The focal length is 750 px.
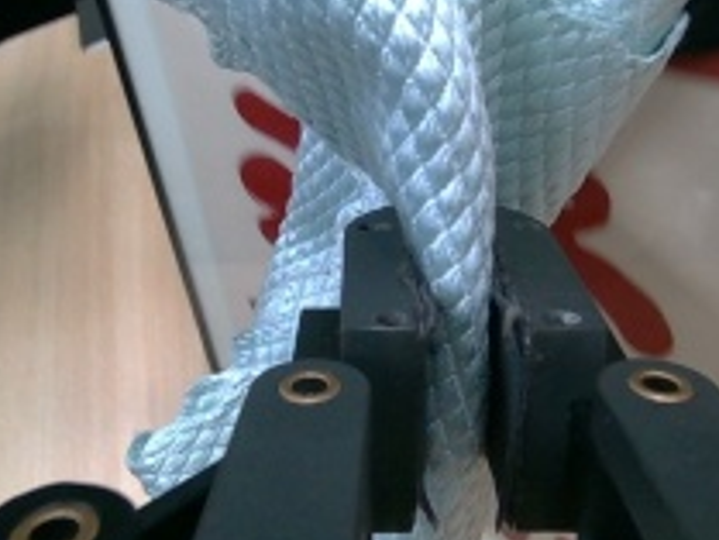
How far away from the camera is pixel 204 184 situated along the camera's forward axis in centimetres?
16.8

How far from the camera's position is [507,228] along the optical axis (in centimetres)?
9.2

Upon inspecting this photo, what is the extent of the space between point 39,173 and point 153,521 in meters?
0.32

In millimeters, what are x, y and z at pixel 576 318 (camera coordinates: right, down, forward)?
(22, 5, 75)

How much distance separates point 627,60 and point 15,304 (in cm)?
28.6

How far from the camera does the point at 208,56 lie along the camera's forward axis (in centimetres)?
14.1

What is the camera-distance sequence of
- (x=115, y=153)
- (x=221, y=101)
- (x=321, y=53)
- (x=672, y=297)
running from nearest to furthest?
1. (x=321, y=53)
2. (x=672, y=297)
3. (x=221, y=101)
4. (x=115, y=153)

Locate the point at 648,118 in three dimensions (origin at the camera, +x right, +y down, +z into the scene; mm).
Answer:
(37, -19, 93)

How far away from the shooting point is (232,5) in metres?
0.09

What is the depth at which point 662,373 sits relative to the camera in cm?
7.1

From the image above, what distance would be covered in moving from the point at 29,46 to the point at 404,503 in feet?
1.32

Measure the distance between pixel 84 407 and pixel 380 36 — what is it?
0.23 m

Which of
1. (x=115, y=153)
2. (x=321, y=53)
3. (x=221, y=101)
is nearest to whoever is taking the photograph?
(x=321, y=53)

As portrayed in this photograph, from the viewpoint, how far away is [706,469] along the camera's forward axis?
0.196 ft

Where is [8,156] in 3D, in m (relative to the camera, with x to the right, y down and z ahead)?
(-0.169, -0.055, 0.361)

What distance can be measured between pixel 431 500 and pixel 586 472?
0.03 m

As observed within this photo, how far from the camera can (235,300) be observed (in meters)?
0.19

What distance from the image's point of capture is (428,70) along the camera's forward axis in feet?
0.25

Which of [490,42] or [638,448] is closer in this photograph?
[638,448]

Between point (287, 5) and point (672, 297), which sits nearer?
point (287, 5)

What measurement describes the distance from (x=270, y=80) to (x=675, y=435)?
60 millimetres

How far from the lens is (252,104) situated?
0.14 meters
